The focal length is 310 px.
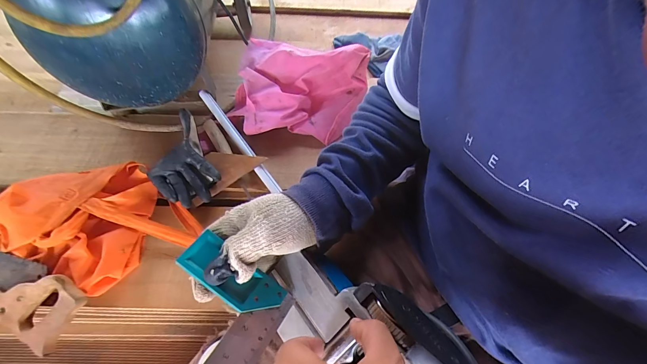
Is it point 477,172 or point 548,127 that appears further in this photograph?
point 477,172

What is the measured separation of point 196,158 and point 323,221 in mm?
381

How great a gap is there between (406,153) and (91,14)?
56.0 cm

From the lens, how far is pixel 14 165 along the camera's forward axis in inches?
25.97

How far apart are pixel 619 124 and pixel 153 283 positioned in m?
0.608

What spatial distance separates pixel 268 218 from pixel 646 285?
0.837 ft

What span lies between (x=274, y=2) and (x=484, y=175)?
1003mm

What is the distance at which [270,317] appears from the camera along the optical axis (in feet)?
0.950

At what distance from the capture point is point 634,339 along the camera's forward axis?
0.679ft

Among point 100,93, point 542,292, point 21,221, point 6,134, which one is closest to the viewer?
point 542,292

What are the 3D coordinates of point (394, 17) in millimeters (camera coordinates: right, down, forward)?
(235, -549, 1041)

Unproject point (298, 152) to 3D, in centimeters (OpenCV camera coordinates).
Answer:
(-5.2, -6.1, 65.6)

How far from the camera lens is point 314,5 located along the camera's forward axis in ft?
3.555

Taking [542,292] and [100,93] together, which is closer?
[542,292]

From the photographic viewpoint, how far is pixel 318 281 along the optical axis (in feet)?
0.956

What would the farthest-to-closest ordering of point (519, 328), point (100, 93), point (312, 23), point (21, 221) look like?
point (312, 23), point (100, 93), point (21, 221), point (519, 328)

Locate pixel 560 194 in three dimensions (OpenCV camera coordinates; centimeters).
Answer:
(15.6, 0.8, 20.5)

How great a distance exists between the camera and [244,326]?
27.8 cm

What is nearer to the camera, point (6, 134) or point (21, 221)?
point (21, 221)

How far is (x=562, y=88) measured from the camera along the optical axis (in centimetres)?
18.9

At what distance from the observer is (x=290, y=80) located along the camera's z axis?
2.244ft

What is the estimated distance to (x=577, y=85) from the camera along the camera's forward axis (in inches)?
7.16

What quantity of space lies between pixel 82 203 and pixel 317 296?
0.482 meters
